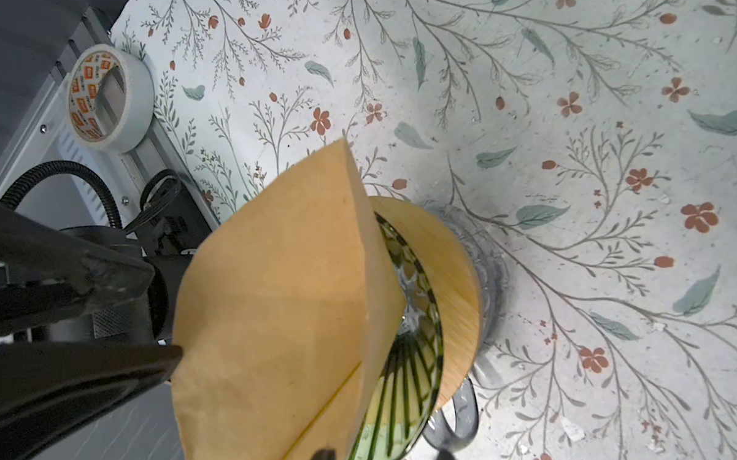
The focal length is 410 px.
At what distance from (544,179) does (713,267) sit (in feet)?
0.332

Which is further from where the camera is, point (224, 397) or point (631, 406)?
point (631, 406)

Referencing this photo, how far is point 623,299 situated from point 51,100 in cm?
58.0

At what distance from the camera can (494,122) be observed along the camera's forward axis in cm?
27.2

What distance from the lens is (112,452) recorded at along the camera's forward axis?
1.410 feet

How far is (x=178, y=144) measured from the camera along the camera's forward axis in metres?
0.393

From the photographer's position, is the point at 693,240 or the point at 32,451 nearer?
the point at 32,451

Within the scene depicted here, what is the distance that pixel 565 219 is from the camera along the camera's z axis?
0.253 m

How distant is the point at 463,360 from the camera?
0.569ft

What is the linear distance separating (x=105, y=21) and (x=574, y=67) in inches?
18.55

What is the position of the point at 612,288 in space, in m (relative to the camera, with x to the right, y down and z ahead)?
(0.147, 0.033, 0.242)

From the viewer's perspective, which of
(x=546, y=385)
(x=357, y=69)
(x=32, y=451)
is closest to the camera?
(x=32, y=451)

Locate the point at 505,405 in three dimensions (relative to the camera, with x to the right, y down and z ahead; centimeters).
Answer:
(9.1, 10.9, 26.8)

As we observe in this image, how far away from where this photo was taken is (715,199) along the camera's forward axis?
0.221 m

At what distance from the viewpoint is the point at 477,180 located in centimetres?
27.7

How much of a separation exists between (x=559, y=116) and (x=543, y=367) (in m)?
0.149

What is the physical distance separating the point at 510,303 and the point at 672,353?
3.65 inches

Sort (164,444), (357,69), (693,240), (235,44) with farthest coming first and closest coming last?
(164,444), (235,44), (357,69), (693,240)

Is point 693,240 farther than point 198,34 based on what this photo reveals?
No

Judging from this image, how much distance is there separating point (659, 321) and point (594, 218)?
0.217 ft

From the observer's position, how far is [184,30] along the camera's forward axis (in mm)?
390

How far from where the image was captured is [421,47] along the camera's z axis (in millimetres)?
294

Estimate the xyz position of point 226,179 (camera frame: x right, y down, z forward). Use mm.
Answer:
(-124, -41, 370)
